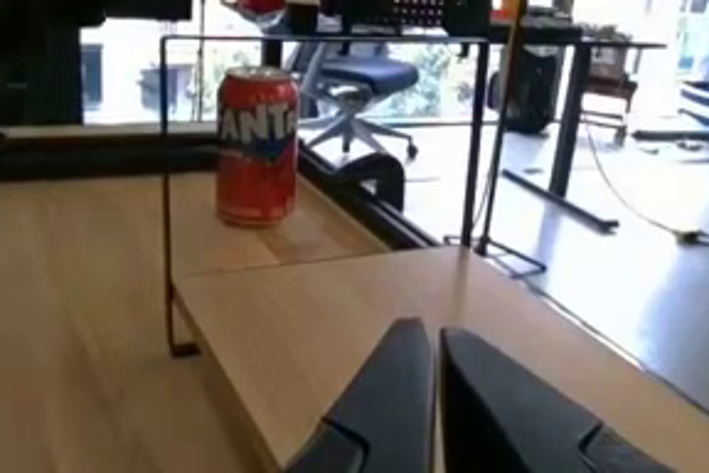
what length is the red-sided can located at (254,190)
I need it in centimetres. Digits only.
12.5
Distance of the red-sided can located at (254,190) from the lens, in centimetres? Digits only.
63.8
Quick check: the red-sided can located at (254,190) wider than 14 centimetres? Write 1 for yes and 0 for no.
0
